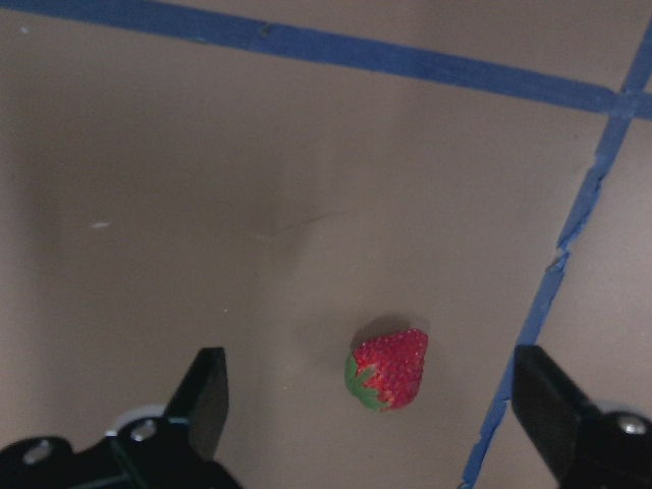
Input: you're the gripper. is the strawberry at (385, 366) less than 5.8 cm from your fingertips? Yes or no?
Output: Yes
